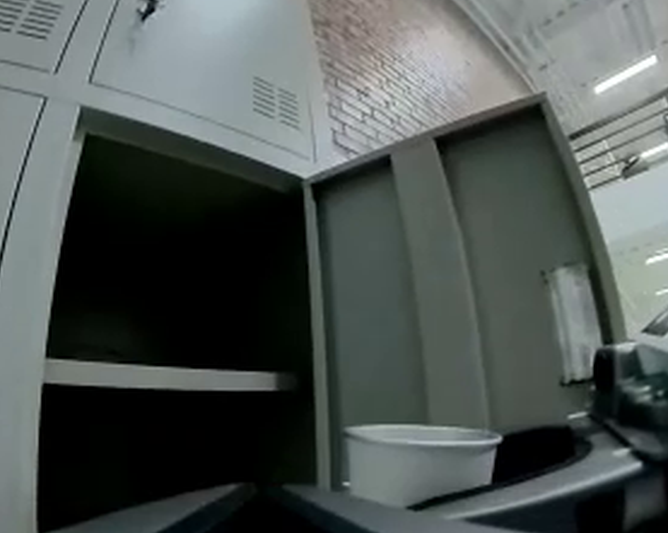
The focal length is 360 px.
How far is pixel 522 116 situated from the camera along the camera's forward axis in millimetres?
329

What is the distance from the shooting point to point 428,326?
31.0cm

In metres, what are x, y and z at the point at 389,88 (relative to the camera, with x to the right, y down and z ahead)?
(0.279, -0.833, 1.674)

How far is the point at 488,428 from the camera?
276mm

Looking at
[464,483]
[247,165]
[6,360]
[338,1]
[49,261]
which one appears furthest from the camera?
[338,1]

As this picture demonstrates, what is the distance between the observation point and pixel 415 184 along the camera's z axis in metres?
0.351

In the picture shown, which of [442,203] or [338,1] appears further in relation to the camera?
[338,1]

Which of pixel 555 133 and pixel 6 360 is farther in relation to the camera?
pixel 555 133

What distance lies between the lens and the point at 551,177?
304mm

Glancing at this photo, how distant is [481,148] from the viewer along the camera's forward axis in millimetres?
345

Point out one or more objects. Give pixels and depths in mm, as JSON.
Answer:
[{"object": "cup", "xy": [418, 461], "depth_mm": 144}]

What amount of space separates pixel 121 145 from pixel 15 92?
0.349 ft

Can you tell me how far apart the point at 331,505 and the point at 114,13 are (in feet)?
1.533

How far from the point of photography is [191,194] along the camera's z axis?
1.300 feet

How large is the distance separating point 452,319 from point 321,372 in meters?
0.129

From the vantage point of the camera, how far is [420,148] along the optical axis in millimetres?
358

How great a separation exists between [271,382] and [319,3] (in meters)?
1.796

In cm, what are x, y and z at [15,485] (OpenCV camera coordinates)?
(-19.0, 13.5, 14.4)
